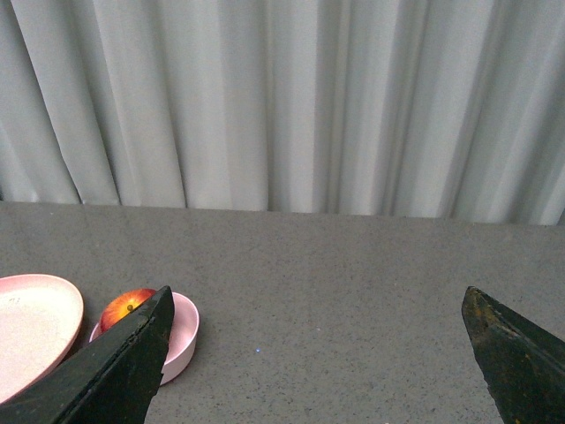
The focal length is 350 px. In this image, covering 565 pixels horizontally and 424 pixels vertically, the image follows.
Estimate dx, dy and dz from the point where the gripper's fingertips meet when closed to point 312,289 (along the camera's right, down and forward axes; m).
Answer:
(0.036, 0.086, 0.424)

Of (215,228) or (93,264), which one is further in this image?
(215,228)

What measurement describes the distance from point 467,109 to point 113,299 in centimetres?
65.6

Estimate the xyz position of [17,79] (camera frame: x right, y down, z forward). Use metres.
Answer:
(-0.469, -0.241, 0.615)

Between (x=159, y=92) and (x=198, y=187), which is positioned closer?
(x=159, y=92)

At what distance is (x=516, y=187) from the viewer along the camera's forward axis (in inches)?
26.77

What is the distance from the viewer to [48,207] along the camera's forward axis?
754 millimetres

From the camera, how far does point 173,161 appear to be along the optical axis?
0.694 meters

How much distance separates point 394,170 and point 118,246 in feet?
1.788

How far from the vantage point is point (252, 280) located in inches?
21.42

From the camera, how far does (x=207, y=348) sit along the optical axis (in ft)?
1.421

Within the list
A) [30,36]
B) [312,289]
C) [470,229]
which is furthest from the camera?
[470,229]

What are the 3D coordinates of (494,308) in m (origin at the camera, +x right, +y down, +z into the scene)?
(0.053, 0.023, 0.087)

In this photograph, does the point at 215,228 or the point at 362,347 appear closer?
the point at 362,347

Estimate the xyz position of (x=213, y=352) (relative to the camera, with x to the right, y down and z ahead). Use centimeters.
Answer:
(-8.5, 16.7, 42.8)

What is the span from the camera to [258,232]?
0.660m

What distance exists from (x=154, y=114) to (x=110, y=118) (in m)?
0.100

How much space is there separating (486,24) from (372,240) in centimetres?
38.8

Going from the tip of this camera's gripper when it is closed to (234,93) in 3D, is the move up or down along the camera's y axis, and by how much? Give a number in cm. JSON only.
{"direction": "up", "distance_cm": 23.6}

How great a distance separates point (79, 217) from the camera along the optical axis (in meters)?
0.712

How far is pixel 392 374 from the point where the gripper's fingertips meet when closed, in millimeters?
360

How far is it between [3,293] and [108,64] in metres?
0.391

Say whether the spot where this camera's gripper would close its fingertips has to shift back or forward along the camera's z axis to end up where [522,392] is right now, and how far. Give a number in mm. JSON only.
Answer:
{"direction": "back", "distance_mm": 23}

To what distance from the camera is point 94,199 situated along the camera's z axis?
0.750 metres

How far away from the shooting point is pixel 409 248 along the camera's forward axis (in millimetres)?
618

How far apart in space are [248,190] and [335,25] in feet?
1.102

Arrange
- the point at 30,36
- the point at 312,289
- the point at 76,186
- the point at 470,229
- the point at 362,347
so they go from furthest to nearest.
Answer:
the point at 76,186, the point at 470,229, the point at 30,36, the point at 312,289, the point at 362,347
